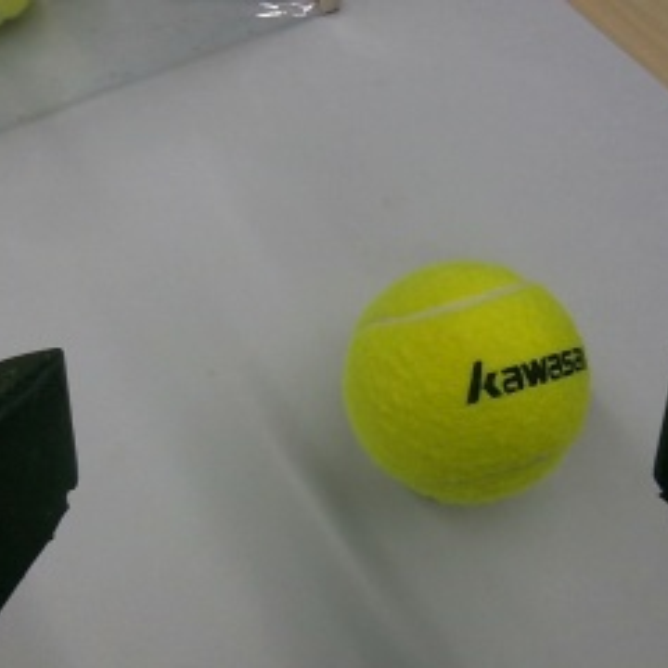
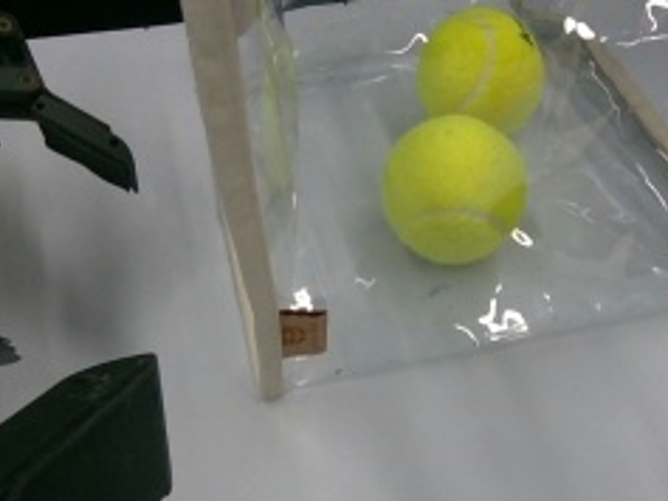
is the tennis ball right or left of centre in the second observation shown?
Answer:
right
